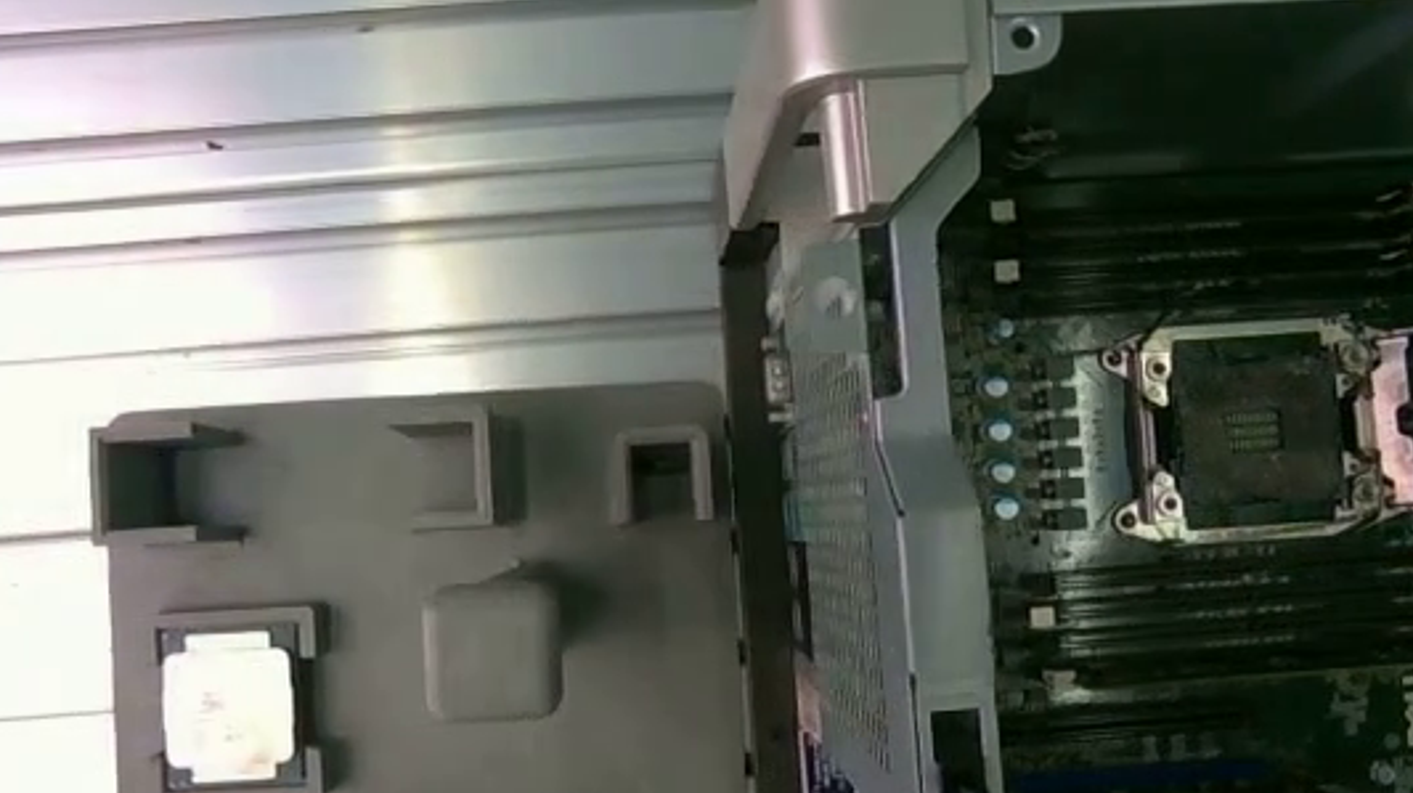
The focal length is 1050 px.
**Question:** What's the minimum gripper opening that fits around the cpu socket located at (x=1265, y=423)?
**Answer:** roughly 3.5 in

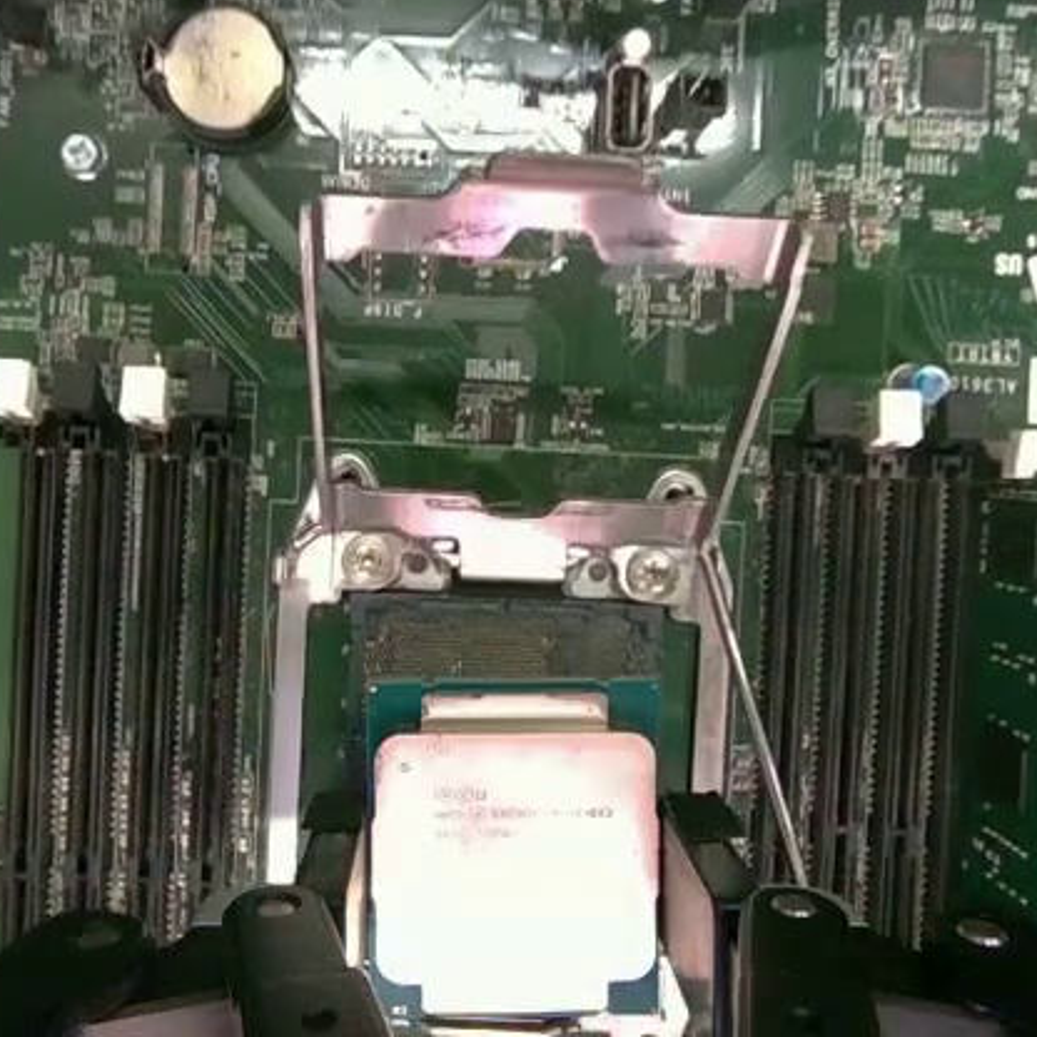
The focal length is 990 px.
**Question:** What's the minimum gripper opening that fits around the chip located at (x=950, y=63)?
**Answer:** roughly 0.4 in

